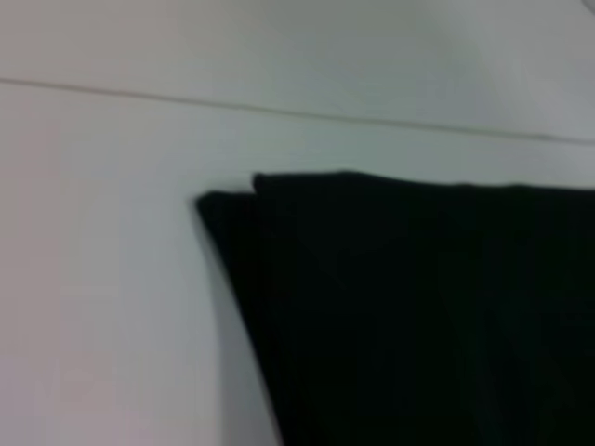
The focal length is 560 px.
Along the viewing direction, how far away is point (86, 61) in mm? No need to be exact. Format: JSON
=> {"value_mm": 344}
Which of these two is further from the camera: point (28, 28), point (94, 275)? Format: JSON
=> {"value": "point (28, 28)"}
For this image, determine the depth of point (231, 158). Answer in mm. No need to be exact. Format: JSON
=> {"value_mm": 344}
